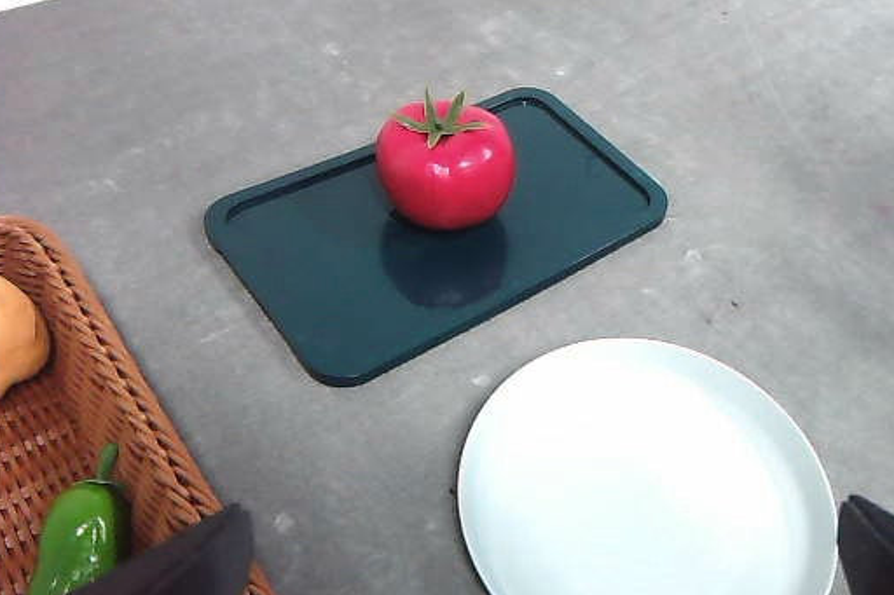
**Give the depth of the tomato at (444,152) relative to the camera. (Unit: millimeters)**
It's 467 millimeters away.

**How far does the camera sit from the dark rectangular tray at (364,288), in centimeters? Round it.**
Maybe 47 centimeters.

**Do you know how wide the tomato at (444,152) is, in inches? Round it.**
My estimate is 3 inches.

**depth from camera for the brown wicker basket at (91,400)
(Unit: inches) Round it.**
Maybe 14 inches.

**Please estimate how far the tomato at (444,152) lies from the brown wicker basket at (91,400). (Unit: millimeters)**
I'd say 226 millimeters.

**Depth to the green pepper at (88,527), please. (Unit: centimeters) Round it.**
I'd say 32 centimeters.

